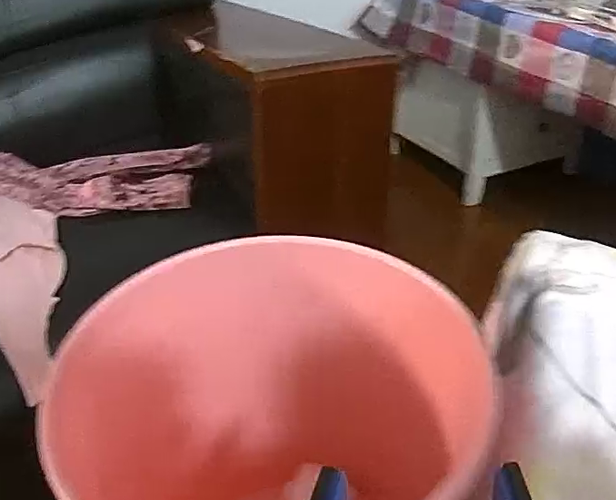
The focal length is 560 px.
Say the depth of the black armchair at (2, 90). I need it in cm.
roughly 83 centimetres
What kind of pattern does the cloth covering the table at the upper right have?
A multicoloured checked pattern
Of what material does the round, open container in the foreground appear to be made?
The container appears to be made of plastic.
What's the distance to the brown side cabinet at (311, 117) from the camera position (cm)?
roughly 62 centimetres
If I'm looking through this camera, how far away is the pink bucket at (265, 380) (cm)?
roughly 40 centimetres
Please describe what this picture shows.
The picture shows a large pink bucket in the foreground of a room, with pink garments lying on a black seat, a brown cabinet behind it, a table with a checked cloth at the upper right, and a whitish object at the right edge.
